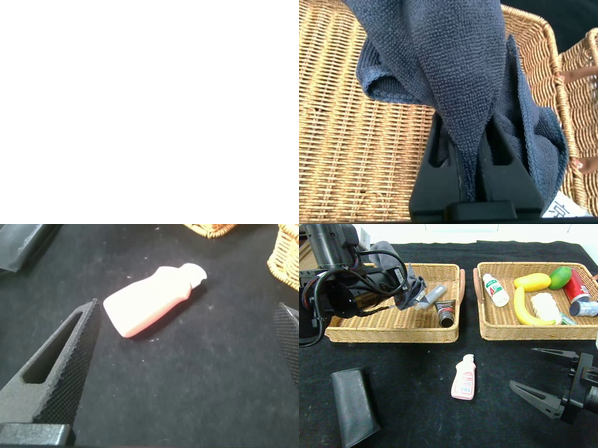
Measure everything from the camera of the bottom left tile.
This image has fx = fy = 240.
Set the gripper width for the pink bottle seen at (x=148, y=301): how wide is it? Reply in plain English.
Roughly 4.5 cm.
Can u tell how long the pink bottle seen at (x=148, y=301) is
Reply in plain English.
Around 11.7 cm, longest side.
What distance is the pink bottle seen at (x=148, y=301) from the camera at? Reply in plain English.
It's 25.5 cm away.
